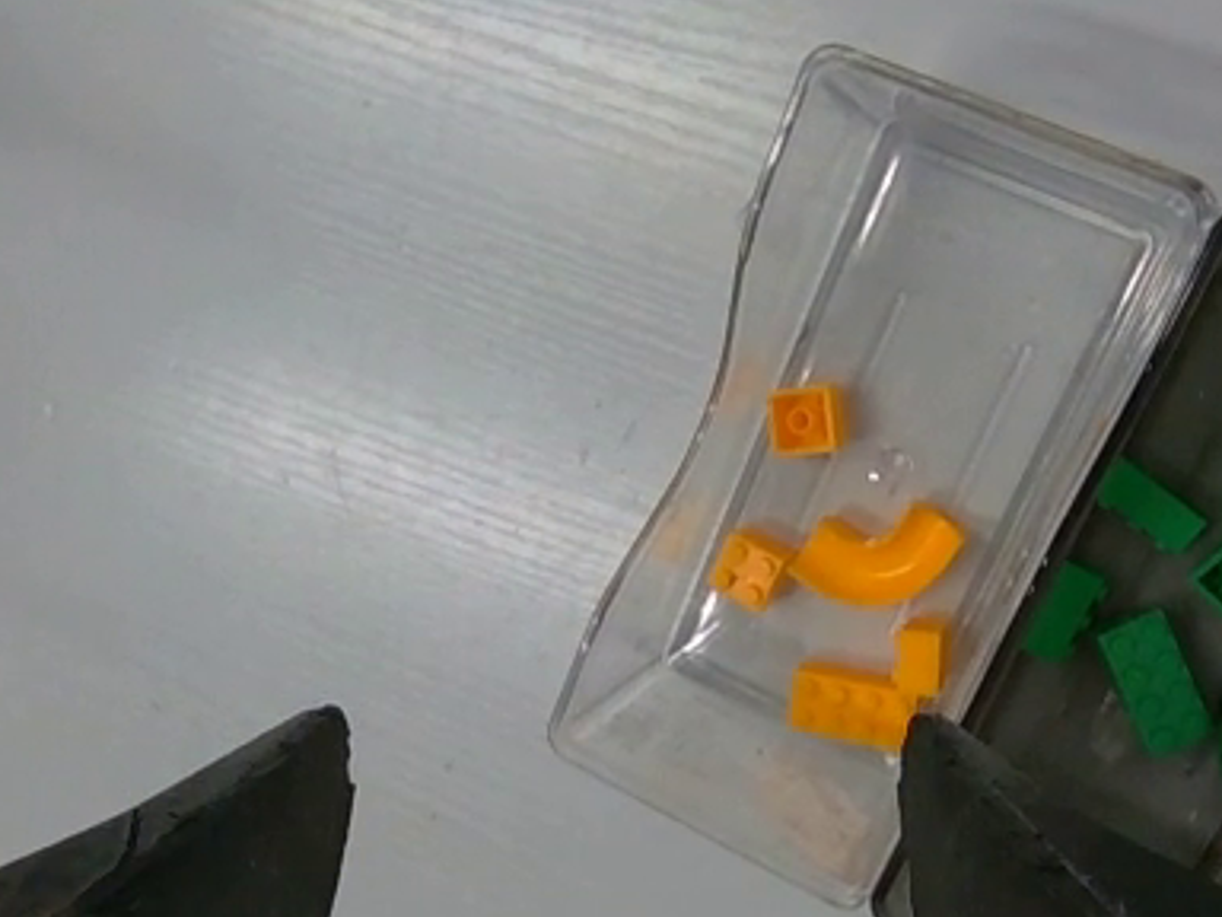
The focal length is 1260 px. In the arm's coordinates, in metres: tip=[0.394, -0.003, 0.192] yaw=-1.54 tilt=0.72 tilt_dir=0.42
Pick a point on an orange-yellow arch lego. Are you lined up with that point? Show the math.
Orange-yellow arch lego: at (876, 574)
Where the gripper would land if lowered vertically: (877, 515)
Offset right in the picture ≈ 0.002 m
Offset up in the picture ≈ -0.013 m
Picture right, in the arm's axes = (cos(yaw), sin(yaw)) = (cos(-1.54), sin(-1.54)) = (0.031, -1.000)
Picture up, in the arm's axes = (-sin(yaw), cos(yaw)) = (1.000, 0.031)
Move = offset right × picture right + offset up × picture up = 0.002 × (0.031, -1.000) + (-0.013) × (1.000, 0.031) = (-0.013, -0.002) m
New position = tip + move = (0.394, -0.003) + (-0.013, -0.002) = (0.381, -0.005) m
Length of the move = √((-0.013)² + (-0.002)²) = 0.013 m
Lined up (within 0.02 m)? 0.013 < 0.02, so yes
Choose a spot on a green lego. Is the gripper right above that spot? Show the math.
Green lego: at (1144, 657)
Where the gripper would land if lowered vertically: (877, 515)
Offset right in the picture ≈ 0.064 m
Offset up in the picture ≈ -0.028 m
Picture right, in the arm's axes = (cos(yaw), sin(yaw)) = (cos(-1.54), sin(-1.54)) = (0.031, -1.000)
Picture up, in the arm's axes = (-sin(yaw), cos(yaw)) = (1.000, 0.031)
Move = offset right × picture right + offset up × picture up = 0.064 × (0.031, -1.000) + (-0.028) × (1.000, 0.031) = (-0.026, -0.065) m
New position = tip + move = (0.394, -0.003) + (-0.026, -0.065) = (0.368, -0.068) m
Length of the move = √((-0.026)² + (-0.065)²) = 0.070 m
Lined up (within 0.02 m)? 0.070 ≥ 0.02, so no
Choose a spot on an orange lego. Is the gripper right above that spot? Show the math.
Orange lego: at (806, 418)
Where the gripper would land if lowered vertically: (877, 515)
Offset right in the picture ≈ -0.016 m
Offset up in the picture ≈ 0.025 m
Picture right, in the arm's axes = (cos(yaw), sin(yaw)) = (cos(-1.54), sin(-1.54)) = (0.031, -1.000)
Picture up, in the arm's axes = (-sin(yaw), cos(yaw)) = (1.000, 0.031)
Move = offset right × picture right + offset up × picture up = -0.016 × (0.031, -1.000) + 0.025 × (1.000, 0.031) = (0.025, 0.017) m
New position = tip + move = (0.394, -0.003) + (0.025, 0.017) = (0.419, 0.014) m
Length of the move = √(0.025² + 0.017²) = 0.030 m
Lined up (within 0.02 m)? 0.030 ≥ 0.02, so no
